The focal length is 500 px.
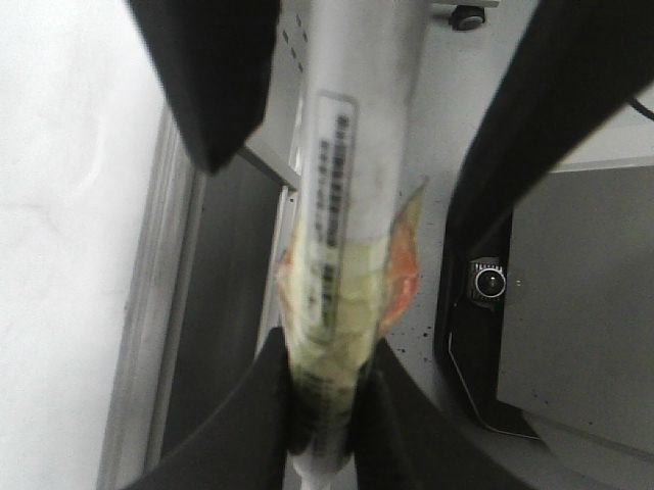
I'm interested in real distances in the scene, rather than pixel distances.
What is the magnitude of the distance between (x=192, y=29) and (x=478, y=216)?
1.84 inches

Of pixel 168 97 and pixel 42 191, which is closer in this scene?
pixel 168 97

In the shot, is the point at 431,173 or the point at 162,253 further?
the point at 431,173

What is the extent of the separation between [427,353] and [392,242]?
3.206ft

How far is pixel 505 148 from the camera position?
62mm

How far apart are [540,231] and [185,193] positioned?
2.050ft

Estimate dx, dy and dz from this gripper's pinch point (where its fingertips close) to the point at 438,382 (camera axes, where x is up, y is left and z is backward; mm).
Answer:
(-281, -222, -891)

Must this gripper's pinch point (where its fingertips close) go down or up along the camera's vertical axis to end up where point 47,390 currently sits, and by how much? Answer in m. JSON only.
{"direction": "down", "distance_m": 0.034}

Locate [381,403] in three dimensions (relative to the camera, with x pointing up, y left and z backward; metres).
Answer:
(-0.029, -0.009, -0.083)

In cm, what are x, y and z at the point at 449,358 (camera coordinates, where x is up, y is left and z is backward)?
(-24.9, -22.6, -93.8)

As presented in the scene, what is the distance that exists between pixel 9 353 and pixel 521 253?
0.730 meters

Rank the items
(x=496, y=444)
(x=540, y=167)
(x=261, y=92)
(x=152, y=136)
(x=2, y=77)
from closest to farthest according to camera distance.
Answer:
(x=540, y=167) < (x=261, y=92) < (x=2, y=77) < (x=152, y=136) < (x=496, y=444)

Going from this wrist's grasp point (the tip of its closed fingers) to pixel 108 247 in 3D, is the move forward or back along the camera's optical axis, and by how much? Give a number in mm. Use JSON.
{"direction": "forward", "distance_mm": 104}

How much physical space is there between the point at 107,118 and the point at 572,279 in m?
0.599

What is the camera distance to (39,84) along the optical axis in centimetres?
19.4

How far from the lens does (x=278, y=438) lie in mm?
74

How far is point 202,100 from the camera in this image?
0.074 metres

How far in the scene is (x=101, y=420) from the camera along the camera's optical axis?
0.734ft

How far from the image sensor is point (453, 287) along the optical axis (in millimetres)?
945

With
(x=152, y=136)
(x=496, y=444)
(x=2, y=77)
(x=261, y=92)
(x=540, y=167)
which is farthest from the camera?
(x=496, y=444)

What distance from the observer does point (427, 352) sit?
3.329 ft

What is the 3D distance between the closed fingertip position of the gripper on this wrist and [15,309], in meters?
0.142

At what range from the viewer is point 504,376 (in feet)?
2.662

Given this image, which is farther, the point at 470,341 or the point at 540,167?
the point at 470,341

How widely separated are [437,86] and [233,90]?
106.0cm

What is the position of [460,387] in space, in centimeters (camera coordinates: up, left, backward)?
(-29.8, -24.3, -92.8)

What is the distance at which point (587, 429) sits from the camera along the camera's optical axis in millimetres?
589
